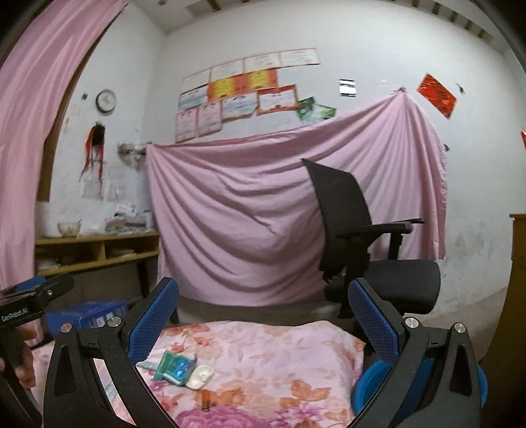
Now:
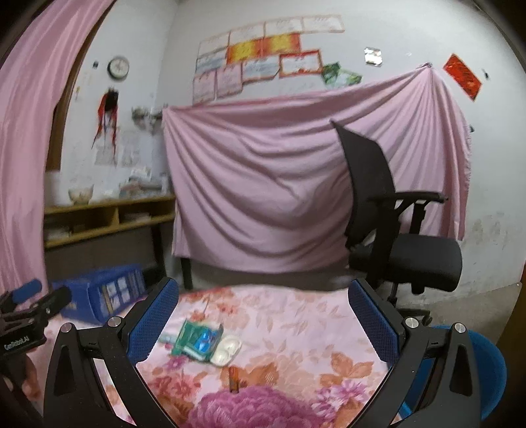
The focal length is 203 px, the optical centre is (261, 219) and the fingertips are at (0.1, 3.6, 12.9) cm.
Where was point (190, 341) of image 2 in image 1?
[170, 369]
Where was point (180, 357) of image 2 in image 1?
[161, 381]
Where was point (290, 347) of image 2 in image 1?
[257, 375]
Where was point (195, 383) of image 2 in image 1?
[173, 402]
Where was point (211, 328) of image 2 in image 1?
[188, 358]
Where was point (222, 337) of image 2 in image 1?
[196, 366]
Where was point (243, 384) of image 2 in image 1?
[213, 404]
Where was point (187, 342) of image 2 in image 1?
[166, 369]
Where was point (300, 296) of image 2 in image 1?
[269, 331]
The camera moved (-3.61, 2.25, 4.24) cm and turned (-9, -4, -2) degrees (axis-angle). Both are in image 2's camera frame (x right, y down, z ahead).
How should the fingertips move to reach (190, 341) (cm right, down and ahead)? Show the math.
Same point in image 1: (170, 369)
Lens distortion: too large to triangulate
Estimated depth ≈ 22.9 cm
Right of the camera ≈ -9.6 cm
Down from the camera ≈ 16.7 cm
Offset = (right, down, depth) − fingertips = (-9.6, 16.7, 22.9) − (0.1, 3.6, 12.9) = (-9.7, 13.1, 10.0) cm
Between the fingers? no
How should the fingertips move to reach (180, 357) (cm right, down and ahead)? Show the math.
Same point in image 1: (161, 381)
Lens distortion: too large to triangulate
Estimated depth ≈ 20.7 cm
Right of the camera ≈ -10.6 cm
Down from the camera ≈ 18.1 cm
Offset = (right, down, depth) − fingertips = (-10.6, 18.1, 20.7) − (0.1, 3.6, 12.9) = (-10.7, 14.5, 7.8) cm
Between the fingers? no
